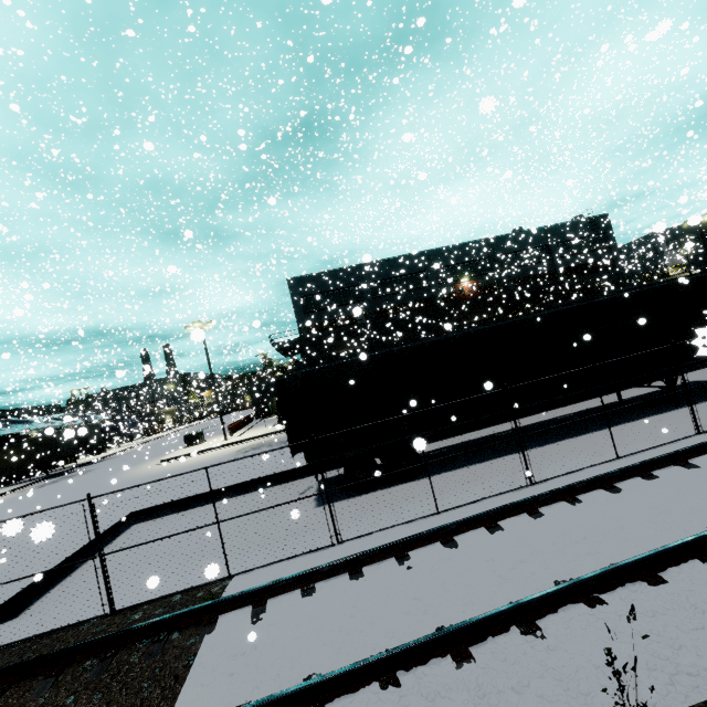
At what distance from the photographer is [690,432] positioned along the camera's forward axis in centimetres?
905

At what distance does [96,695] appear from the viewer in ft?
14.0

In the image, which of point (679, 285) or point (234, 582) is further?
point (679, 285)

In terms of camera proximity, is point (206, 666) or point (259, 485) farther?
point (259, 485)

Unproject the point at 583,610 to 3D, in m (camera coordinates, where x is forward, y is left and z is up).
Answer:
(3.73, -2.43, -2.71)

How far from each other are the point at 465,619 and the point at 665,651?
5.82ft

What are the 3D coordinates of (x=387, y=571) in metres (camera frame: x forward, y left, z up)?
(5.32, -0.51, -3.28)

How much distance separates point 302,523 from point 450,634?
247 inches

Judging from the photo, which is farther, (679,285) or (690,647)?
(679,285)

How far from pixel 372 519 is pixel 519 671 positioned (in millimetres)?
4552

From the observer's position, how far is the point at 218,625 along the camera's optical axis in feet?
16.4

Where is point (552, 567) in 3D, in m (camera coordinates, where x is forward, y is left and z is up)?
(4.53, -2.55, -2.74)

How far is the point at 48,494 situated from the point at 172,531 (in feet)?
70.0

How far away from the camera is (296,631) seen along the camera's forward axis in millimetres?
4516

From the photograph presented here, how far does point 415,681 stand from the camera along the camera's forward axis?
11.1 ft

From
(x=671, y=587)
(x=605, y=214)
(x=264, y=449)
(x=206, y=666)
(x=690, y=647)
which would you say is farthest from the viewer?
(x=605, y=214)

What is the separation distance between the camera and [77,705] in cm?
419

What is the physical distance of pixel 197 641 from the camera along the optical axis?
4.81 metres

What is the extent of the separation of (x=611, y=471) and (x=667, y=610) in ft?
10.7

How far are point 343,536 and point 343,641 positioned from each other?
308cm

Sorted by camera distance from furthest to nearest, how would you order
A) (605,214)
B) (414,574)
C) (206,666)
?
(605,214) → (414,574) → (206,666)

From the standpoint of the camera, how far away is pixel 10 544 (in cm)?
1245

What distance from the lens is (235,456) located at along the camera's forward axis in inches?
840
